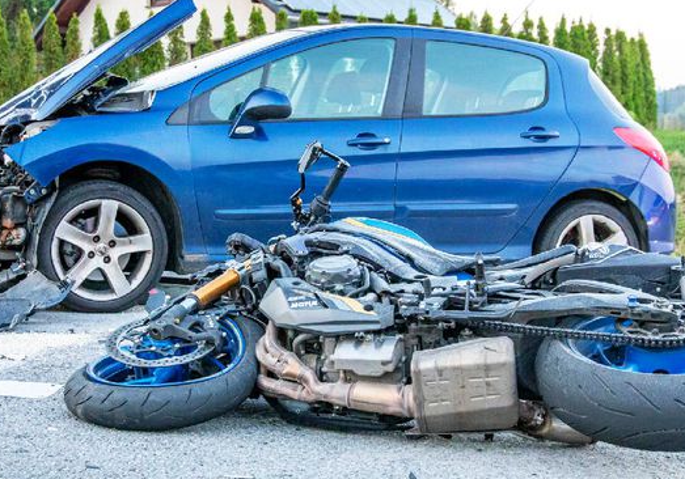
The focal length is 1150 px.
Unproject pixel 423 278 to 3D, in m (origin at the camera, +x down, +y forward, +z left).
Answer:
(0.14, 4.21, -0.30)

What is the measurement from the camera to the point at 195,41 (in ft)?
84.9

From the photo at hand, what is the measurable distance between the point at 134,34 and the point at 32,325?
1.88m

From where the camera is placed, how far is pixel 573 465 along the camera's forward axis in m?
3.87

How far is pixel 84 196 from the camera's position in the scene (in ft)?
21.7

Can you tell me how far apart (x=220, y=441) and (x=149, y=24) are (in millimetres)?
3584

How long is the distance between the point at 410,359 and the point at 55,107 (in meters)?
3.38

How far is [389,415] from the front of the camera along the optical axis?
4.04 meters

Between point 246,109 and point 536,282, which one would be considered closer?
point 536,282

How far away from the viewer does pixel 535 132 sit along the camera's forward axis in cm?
718

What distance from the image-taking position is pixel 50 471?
3.62 m

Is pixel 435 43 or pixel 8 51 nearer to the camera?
pixel 435 43

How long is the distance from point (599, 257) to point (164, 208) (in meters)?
3.34

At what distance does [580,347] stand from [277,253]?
1.32m

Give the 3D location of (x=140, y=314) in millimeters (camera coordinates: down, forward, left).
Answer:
(441, 6694, 1180)

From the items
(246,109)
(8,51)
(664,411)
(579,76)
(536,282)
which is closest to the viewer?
(664,411)

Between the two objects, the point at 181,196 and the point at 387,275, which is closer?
the point at 387,275

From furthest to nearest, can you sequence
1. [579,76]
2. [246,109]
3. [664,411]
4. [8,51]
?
[8,51] → [579,76] → [246,109] → [664,411]

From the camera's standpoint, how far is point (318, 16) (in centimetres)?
2548

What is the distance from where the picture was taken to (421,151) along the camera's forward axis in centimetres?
702

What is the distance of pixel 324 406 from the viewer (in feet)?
13.7

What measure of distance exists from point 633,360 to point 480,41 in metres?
3.99

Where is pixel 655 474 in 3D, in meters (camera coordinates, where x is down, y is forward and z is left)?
(0.77, 3.83, -1.03)
